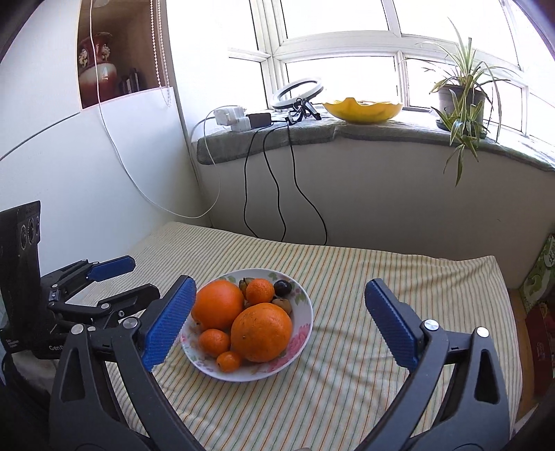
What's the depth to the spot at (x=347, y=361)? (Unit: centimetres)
Approx. 19.3cm
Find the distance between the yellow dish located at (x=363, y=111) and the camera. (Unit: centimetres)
Approx. 39.4cm
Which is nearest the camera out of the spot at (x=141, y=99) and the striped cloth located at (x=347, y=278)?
The striped cloth located at (x=347, y=278)
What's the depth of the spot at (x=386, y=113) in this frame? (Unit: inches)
Approx. 15.5in
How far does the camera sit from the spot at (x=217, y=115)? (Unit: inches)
Approx. 22.3in
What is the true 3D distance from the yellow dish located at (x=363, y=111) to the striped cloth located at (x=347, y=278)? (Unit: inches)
Approx. 13.6in
